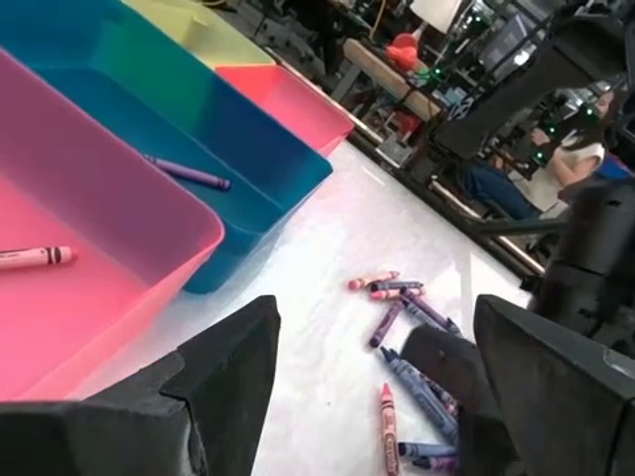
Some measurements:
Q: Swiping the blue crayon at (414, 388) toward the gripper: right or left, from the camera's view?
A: left
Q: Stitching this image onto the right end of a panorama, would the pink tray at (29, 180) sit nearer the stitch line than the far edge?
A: yes
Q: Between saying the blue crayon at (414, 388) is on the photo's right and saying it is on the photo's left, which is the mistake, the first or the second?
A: the second
